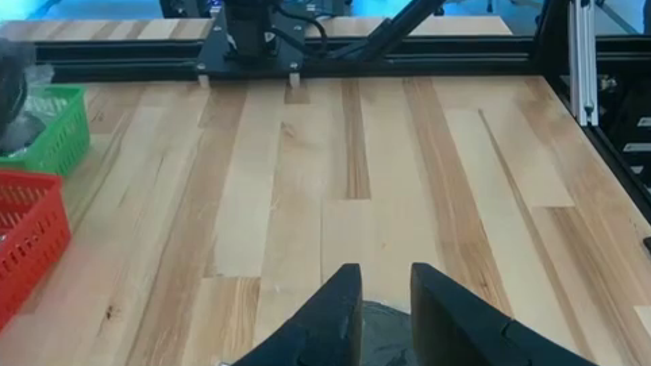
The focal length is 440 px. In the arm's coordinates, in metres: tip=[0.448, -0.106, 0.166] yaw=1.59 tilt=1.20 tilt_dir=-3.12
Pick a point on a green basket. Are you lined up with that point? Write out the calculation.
Green basket: pixel (56, 153)
Spot straight below the gripper: below the image
Gap right in the image ~ -0.267 m
Gap up in the image ~ 0.240 m
Image right, in the arm's axes = (cos(yaw), sin(yaw)) = (cos(1.59), sin(1.59)) = (-0.019, 1.000)
Image up, in the arm's axes = (-sin(yaw), cos(yaw)) = (-1.000, -0.019)
Move = gap right * image right + gap up * image up = -0.267 * (-0.019, 1.000) + 0.240 * (-1.000, -0.019) = (-0.235, -0.272) m
Goal = tip + move = (0.448, -0.106) + (-0.235, -0.272) = (0.213, -0.378) m
Distance to move = sqrt((-0.235)**2 + (-0.272)**2) = 0.359 m
Lined up (within 0.02 m)? 0.359 >= 0.02, so no
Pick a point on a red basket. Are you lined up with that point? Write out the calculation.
Red basket: pixel (7, 201)
Spot straight below the gripper: below the image
Gap right in the image ~ -0.279 m
Gap up in the image ~ 0.182 m
Image right, in the arm's axes = (cos(yaw), sin(yaw)) = (cos(1.59), sin(1.59)) = (-0.019, 1.000)
Image up, in the arm's axes = (-sin(yaw), cos(yaw)) = (-1.000, -0.019)
Move = gap right * image right + gap up * image up = -0.279 * (-0.019, 1.000) + 0.182 * (-1.000, -0.019) = (-0.177, -0.282) m
Goal = tip + move = (0.448, -0.106) + (-0.177, -0.282) = (0.271, -0.388) m
Distance to move = sqrt((-0.177)**2 + (-0.282)**2) = 0.333 m
Lined up (within 0.02 m)? 0.333 >= 0.02, so no
